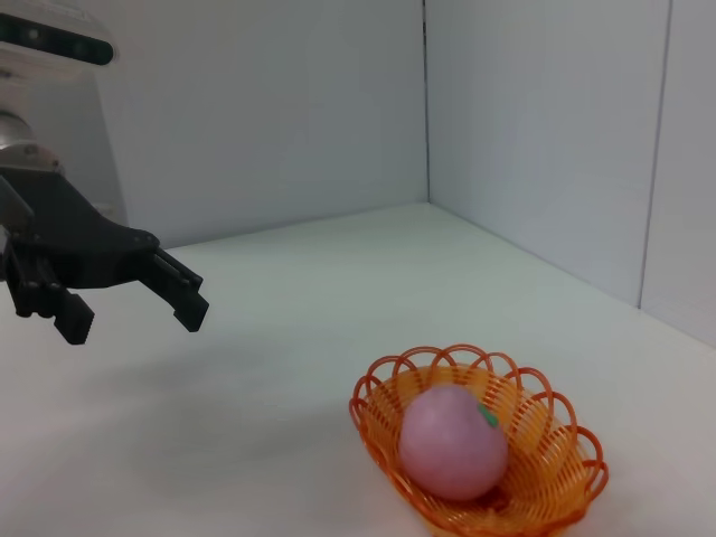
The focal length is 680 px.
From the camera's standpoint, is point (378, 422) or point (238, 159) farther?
point (238, 159)

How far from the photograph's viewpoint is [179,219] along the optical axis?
838mm

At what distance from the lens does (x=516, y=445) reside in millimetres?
419

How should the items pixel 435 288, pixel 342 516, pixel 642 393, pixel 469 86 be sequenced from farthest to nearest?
pixel 469 86 > pixel 435 288 > pixel 642 393 > pixel 342 516

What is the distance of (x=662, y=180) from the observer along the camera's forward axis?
21.40 inches

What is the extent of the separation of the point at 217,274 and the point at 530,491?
46.2cm

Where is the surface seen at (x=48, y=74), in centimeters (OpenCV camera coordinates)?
(-19.1, -11.8, 41.3)

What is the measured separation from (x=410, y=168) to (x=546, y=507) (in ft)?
1.973

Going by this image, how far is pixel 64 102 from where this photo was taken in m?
0.892

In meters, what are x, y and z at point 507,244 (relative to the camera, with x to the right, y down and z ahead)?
(0.161, -0.029, 0.769)

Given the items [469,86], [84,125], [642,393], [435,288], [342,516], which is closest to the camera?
[342,516]

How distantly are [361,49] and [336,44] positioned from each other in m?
0.033

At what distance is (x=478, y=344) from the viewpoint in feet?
1.855

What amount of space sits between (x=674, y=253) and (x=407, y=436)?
297 millimetres

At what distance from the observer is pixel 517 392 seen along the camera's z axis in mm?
438

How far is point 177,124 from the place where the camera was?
794mm

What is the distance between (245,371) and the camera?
1.813 ft

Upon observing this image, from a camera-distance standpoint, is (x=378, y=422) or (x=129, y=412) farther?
(x=129, y=412)

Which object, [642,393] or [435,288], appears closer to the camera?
[642,393]

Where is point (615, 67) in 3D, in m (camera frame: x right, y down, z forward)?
(0.206, -0.167, 0.564)

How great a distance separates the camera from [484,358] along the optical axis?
0.461m

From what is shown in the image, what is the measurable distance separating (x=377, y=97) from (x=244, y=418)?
50.3 centimetres

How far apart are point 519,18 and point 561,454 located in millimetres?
450
